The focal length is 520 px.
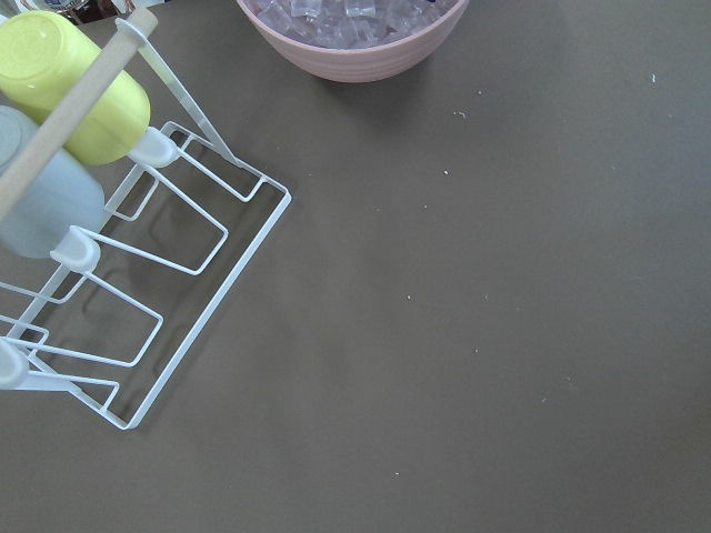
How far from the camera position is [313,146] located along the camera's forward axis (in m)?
0.448

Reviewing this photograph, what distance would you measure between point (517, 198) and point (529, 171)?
2.6cm

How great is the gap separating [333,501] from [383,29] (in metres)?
0.368

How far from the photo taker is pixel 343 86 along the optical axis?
460mm

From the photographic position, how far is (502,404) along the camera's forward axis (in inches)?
15.22

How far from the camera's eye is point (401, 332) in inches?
15.96

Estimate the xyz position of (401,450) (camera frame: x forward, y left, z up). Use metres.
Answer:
(0.385, -0.034, -0.135)

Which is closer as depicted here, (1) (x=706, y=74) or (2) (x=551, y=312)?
(2) (x=551, y=312)

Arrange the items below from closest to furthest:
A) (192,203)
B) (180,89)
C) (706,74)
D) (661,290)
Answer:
1. (180,89)
2. (192,203)
3. (661,290)
4. (706,74)

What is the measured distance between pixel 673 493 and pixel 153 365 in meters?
0.399

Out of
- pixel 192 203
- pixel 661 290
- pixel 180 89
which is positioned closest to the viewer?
pixel 180 89

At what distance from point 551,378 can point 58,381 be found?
37.7cm

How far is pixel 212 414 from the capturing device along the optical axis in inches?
15.87

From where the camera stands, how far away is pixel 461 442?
15.08 inches

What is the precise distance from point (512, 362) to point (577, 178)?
0.161 m

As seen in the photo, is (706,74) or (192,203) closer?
(192,203)

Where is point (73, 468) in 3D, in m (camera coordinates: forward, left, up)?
(0.402, 0.220, -0.155)

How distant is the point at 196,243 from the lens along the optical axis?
43.7cm

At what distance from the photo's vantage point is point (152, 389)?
405 millimetres

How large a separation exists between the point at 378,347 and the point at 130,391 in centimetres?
20.1

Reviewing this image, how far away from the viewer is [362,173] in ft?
1.440

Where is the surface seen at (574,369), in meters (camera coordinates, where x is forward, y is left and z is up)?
(0.388, -0.164, -0.075)

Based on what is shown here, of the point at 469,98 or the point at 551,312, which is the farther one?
the point at 469,98
